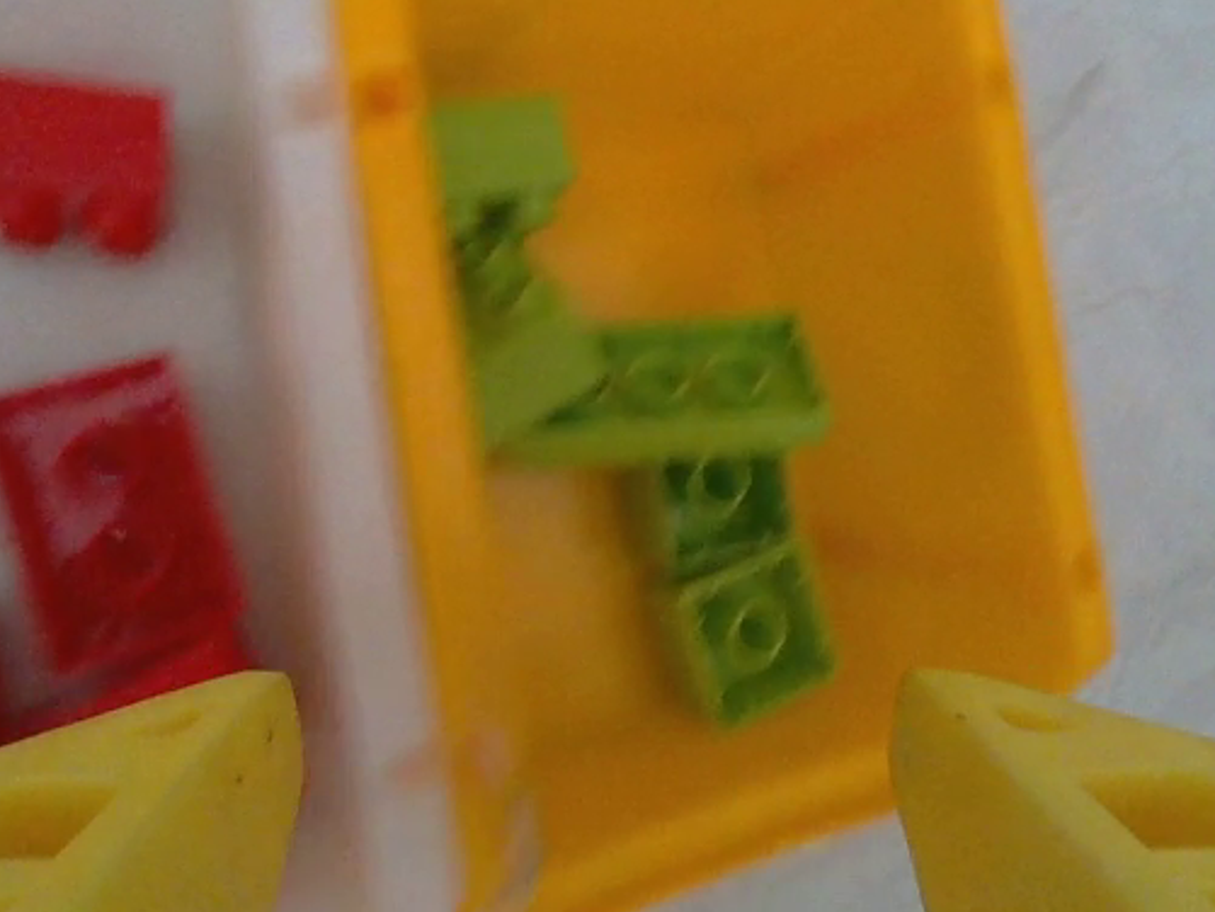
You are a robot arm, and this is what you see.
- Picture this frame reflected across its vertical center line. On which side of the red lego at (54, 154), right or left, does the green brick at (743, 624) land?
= left
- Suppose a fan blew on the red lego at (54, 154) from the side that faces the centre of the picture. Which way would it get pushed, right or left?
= left
